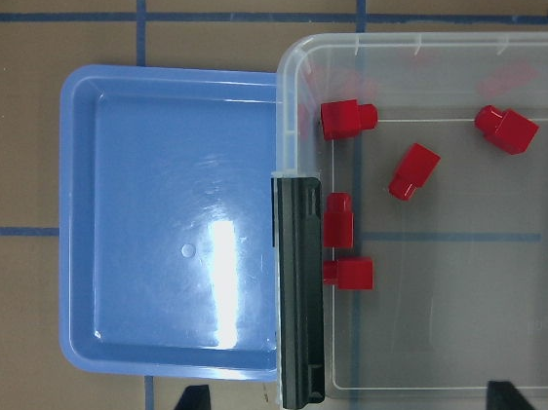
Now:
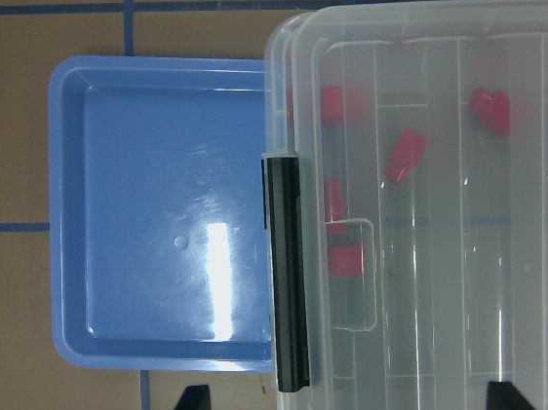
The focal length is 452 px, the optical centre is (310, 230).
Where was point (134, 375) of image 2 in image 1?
[139, 380]
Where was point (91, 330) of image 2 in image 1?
[97, 335]
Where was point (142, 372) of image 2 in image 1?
[147, 378]
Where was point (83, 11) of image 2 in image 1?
[96, 19]
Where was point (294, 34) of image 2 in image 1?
[307, 55]
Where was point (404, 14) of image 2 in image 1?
[416, 38]
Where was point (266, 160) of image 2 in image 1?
[276, 179]
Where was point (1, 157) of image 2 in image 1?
[12, 162]
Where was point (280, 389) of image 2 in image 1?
[284, 405]
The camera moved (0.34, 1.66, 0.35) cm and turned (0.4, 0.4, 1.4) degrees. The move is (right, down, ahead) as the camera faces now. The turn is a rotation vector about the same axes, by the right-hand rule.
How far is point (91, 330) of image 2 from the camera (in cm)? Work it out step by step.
Match in image 1: (97, 335)
Lens distortion: small
With the camera's turn undone = (97, 335) rotated by (-0.4, -0.4, -1.4) degrees = (95, 344)
Shift in y = 344 - 330 = 14 px
Pixels from centre = 344 - 230 = 114 px
Depth = (focal length * move down - pixels from centre * move ahead) / shift = (452 * 1.66 - 114 * 0.35) / 14 = (750.32 - 39.9) / 14 = 710.42 / 14 = 50.7 cm
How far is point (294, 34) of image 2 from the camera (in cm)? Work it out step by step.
Match in image 1: (307, 55)
Lens distortion: small
With the camera's turn undone = (307, 55) rotated by (-0.4, -0.4, -1.4) degrees = (300, 59)
Shift in y = 59 - 34 = 25 px
Pixels from centre = 59 - 230 = -171 px
Depth = (focal length * move down - pixels from centre * move ahead) / shift = (452 * 1.66 - (-171) * 0.35) / 25 = (750.32 - (-59.85)) / 25 = 810.17 / 25 = 32.4 cm
